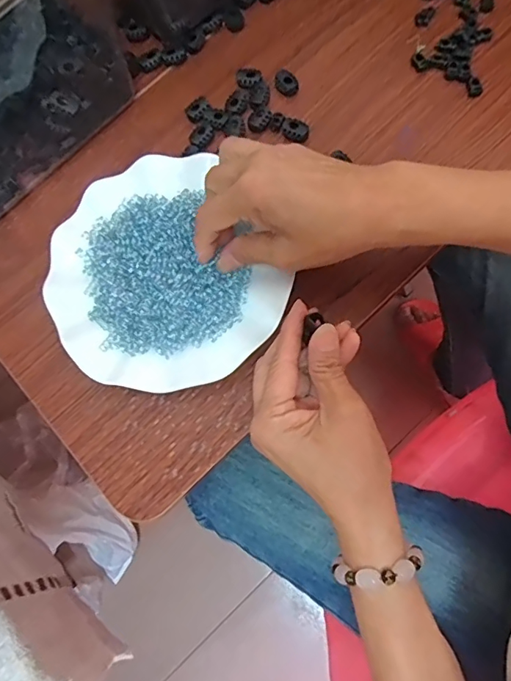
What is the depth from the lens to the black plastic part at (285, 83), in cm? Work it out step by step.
Opposite edges: (286, 69), (286, 97)
Actual size across the view: about 2.4 cm
Size in the image = 97 - 69 = 28 px
Focal length: about 490 px
Distance from the camera = focal length * actual size / size in the image = 490 * 2.4 / 28 = 42.0 cm
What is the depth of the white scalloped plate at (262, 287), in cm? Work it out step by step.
Opposite edges: (95, 181), (222, 379)
Actual size across the view: about 17.5 cm
Size in the image = sqrt((222 - 95)^2 + (379 - 181)^2) = 235 px
Distance from the camera = focal length * actual size / size in the image = 490 * 17.5 / 235 = 36.5 cm
